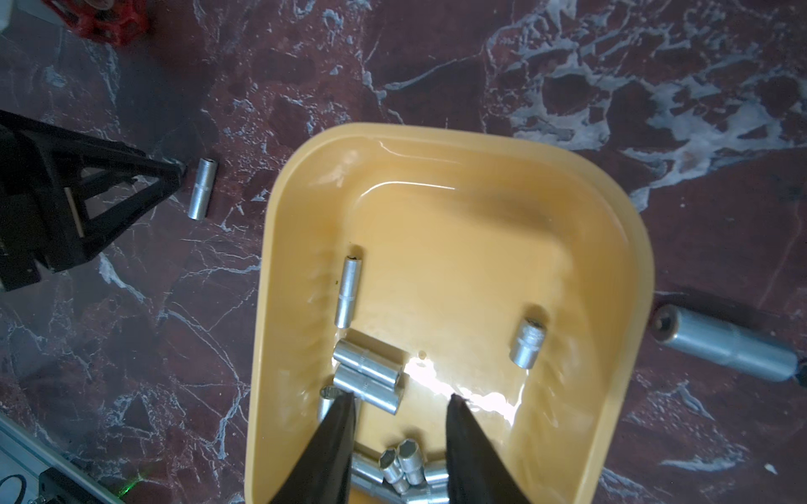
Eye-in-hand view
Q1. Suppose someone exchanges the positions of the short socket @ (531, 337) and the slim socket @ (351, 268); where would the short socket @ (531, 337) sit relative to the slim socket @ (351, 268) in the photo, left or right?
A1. left

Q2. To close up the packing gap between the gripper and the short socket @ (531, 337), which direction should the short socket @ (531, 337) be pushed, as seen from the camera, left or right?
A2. left

